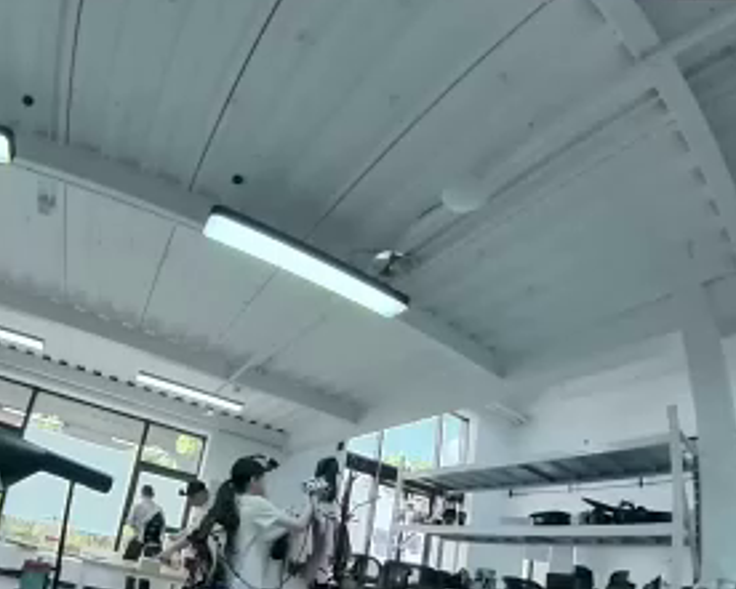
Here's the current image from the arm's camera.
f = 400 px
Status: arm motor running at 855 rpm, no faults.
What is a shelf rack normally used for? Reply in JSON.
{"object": "shelf rack", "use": "storing and organizing items"}
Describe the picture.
A tilted view of a workshop-like room shows a white ceiling with long lights, windows, a metal shelf rack holding dark items, and a few people standing at the lower left.
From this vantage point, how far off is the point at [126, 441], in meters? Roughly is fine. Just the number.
3.9
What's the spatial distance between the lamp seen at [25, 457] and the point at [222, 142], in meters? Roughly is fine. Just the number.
1.6
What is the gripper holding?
No gripper is clearly visible, and nothing can be seen being held by one.
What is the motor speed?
The arm motor is running at 855 rpm.
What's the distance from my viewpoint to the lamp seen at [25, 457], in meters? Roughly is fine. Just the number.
0.4
